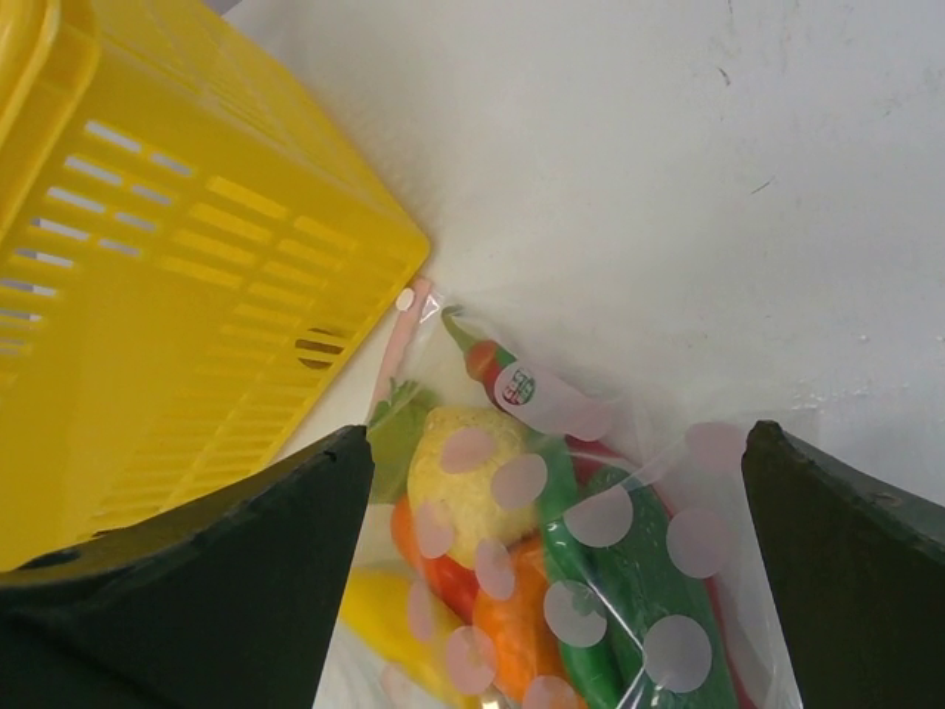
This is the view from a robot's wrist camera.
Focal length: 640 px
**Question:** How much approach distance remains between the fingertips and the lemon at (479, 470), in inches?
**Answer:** 2.3 inches

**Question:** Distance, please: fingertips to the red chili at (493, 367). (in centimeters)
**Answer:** 20.4 centimeters

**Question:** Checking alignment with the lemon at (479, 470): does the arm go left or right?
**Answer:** Left

